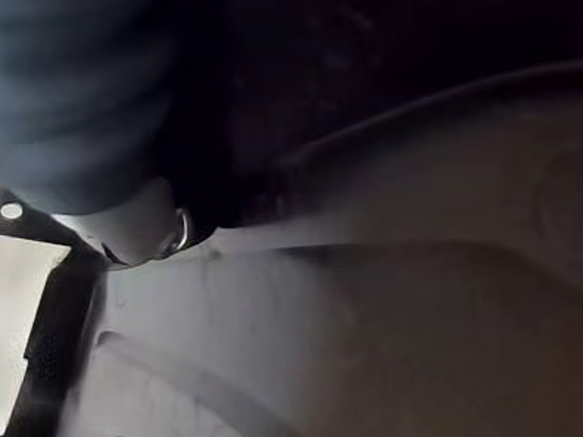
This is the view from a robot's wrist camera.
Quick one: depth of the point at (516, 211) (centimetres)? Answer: 7.8 cm
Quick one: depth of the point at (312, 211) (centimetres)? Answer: 10.3 cm
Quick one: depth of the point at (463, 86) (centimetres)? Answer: 8.3 cm
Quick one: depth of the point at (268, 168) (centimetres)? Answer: 10.7 cm
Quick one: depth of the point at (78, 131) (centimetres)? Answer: 7.5 cm
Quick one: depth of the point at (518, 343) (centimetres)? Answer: 7.4 cm
